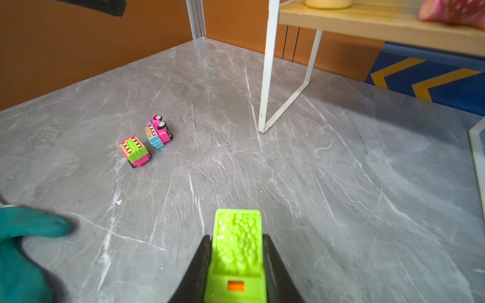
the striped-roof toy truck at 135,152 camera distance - 23 centimetres
